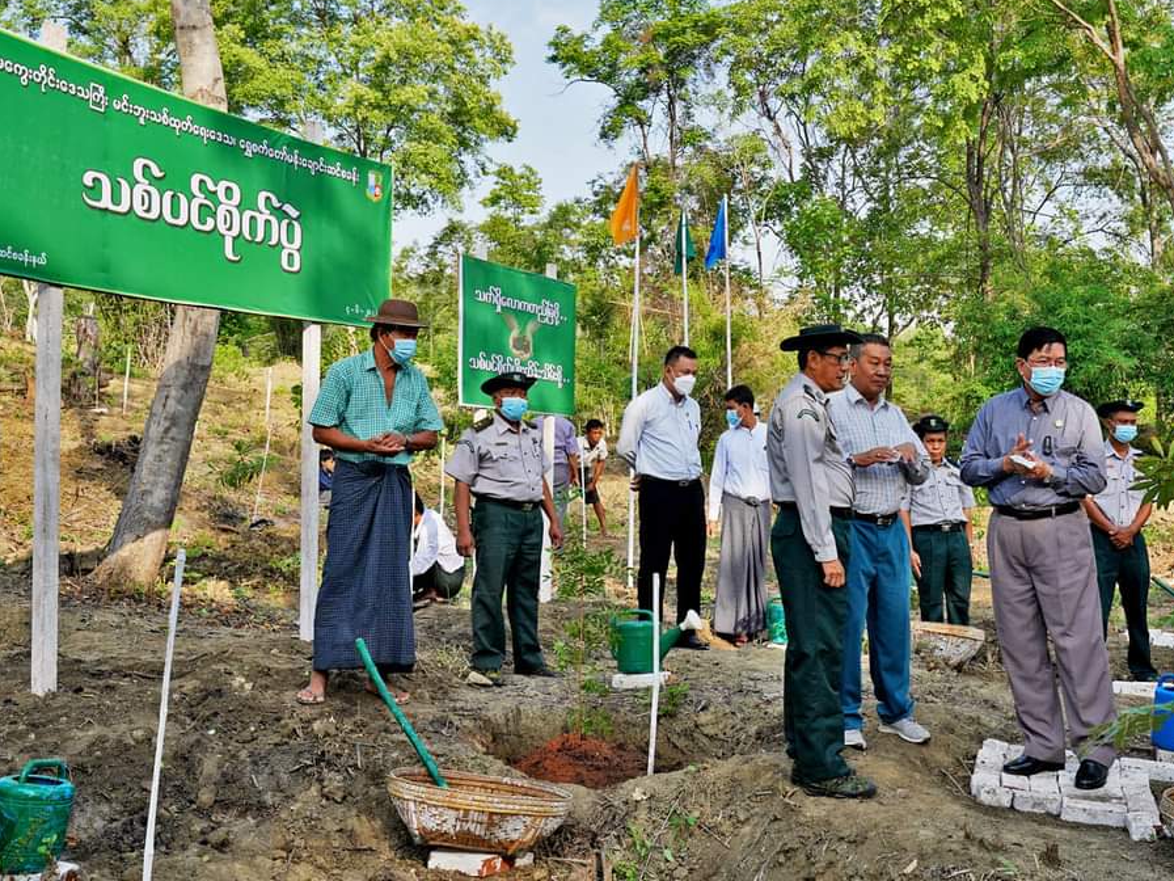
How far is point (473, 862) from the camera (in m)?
4.277
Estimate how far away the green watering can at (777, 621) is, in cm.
850.0
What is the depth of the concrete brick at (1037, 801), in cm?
448.8
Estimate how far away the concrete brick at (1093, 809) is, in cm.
434.4
